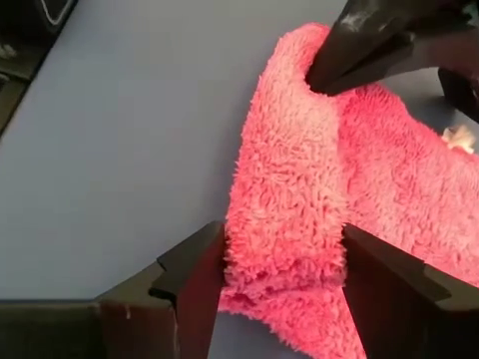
Along the gripper's pointing direction, how far is the fingertip plane from the thick roll at (285, 188)? [mm] About 8mm.
how much do i slide the jaws over and up or down so they're lined up on the thick roll at (285, 188)
[mm] The move is 3mm to the right and 14mm up.
